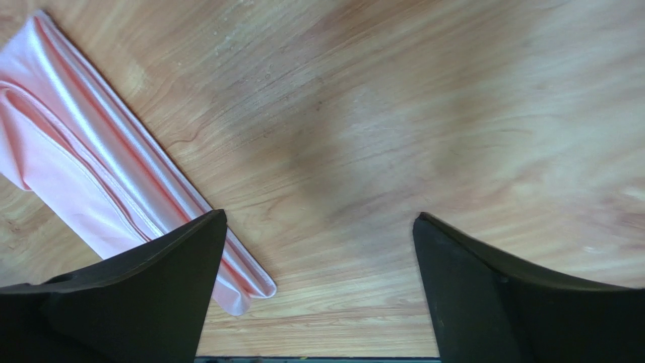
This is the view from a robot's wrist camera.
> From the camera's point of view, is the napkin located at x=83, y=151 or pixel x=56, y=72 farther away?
napkin located at x=83, y=151
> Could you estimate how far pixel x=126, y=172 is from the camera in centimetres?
24.2
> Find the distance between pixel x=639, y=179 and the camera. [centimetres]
13.6
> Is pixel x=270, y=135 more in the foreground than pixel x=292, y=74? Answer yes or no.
no
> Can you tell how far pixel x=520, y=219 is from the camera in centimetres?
16.5
